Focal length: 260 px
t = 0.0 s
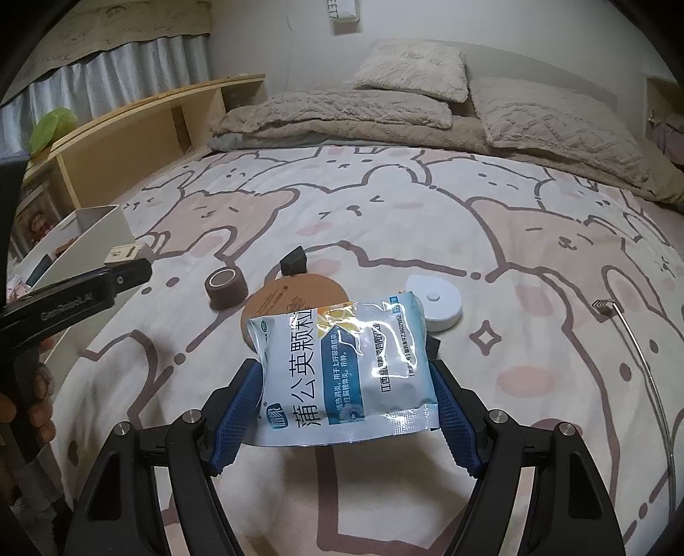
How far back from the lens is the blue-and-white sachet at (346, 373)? 10.5cm.
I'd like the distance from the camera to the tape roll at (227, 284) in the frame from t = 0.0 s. It's roughly 23.5cm from the lens.
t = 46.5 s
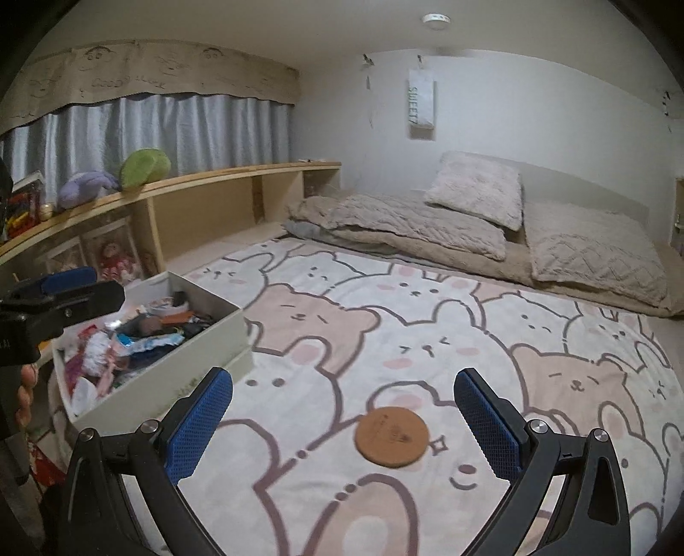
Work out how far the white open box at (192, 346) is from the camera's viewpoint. 29.9cm from the camera.
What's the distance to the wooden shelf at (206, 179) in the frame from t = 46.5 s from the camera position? 66.2cm.
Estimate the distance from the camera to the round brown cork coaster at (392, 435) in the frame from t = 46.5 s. The depth is 29.7cm.
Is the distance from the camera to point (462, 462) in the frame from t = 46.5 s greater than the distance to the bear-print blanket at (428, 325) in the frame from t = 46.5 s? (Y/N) N
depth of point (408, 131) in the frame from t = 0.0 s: Looks like 62.3cm.
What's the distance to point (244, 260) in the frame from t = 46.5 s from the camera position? Looks like 81.2cm.
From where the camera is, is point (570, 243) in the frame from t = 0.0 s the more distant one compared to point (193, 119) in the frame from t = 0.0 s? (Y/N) N
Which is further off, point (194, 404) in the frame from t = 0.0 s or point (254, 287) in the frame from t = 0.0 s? Point (254, 287) in the frame from t = 0.0 s, it's more distant.
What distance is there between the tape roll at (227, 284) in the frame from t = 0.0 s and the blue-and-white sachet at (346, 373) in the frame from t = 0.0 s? Roughly 17.7cm in a straight line.
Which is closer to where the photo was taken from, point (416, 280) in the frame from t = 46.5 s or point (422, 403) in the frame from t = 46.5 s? That's point (422, 403) in the frame from t = 46.5 s.
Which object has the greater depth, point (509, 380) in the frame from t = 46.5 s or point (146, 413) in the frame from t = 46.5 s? Point (509, 380) in the frame from t = 46.5 s lies farther out.
